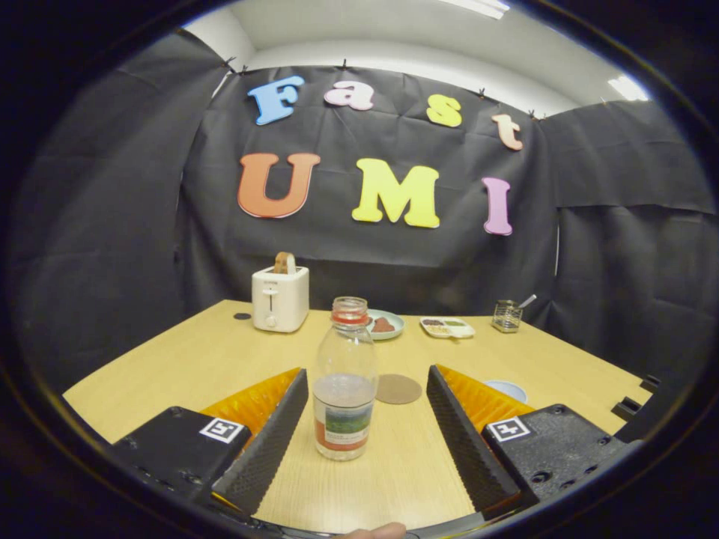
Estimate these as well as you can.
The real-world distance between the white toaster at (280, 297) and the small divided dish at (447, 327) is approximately 18.9 inches.
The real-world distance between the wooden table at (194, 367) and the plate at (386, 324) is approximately 19.9 inches.
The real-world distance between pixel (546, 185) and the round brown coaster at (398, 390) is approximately 53.2 inches.
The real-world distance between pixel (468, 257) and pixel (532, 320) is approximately 21.7 inches.
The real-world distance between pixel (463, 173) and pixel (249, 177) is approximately 35.0 inches.
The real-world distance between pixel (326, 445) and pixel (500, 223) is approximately 43.3 inches.
